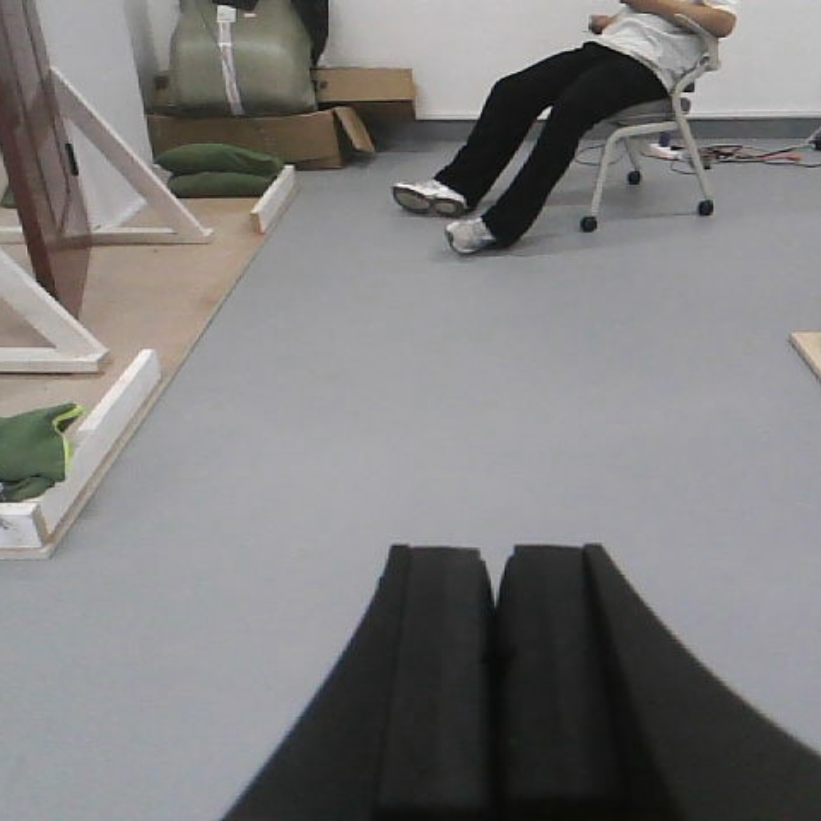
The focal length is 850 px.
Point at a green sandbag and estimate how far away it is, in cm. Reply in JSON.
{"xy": [11, 448], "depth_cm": 148.6}
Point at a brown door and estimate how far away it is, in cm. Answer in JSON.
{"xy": [24, 147], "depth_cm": 198.9}
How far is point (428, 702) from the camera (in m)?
0.099
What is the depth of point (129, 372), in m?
1.898
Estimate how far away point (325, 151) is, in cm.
376.0
